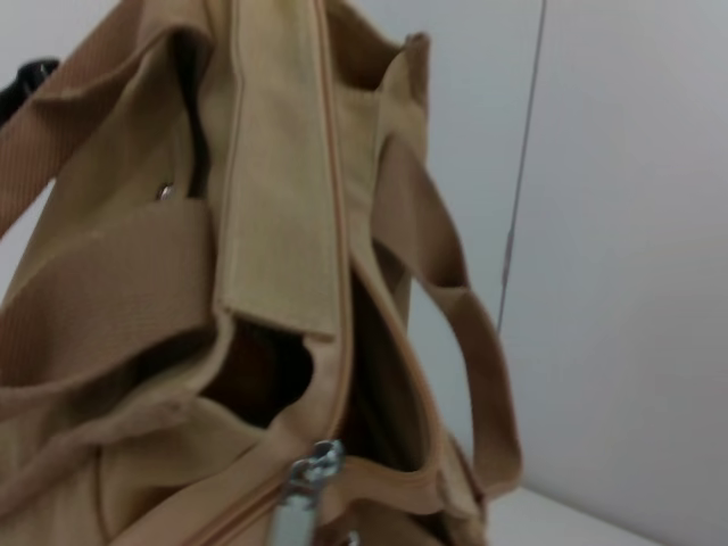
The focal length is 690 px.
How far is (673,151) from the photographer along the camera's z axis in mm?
537

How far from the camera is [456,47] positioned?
2.082 ft

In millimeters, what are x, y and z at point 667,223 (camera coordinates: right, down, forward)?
(233, -40, 548)

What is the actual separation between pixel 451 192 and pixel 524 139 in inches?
3.28

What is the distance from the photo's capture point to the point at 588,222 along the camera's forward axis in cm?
58.5

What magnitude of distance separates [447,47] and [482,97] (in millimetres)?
61

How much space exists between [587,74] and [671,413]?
0.289 metres

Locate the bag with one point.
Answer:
(274,205)

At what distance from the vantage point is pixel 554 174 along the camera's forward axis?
595 millimetres

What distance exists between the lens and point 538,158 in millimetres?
602

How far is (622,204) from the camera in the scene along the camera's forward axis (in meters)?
0.566

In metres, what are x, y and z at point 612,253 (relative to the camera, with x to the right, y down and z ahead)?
(0.201, -0.018, 0.578)

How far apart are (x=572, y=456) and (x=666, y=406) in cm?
9.9

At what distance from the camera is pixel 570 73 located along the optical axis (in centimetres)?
58.0

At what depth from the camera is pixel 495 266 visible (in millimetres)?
634
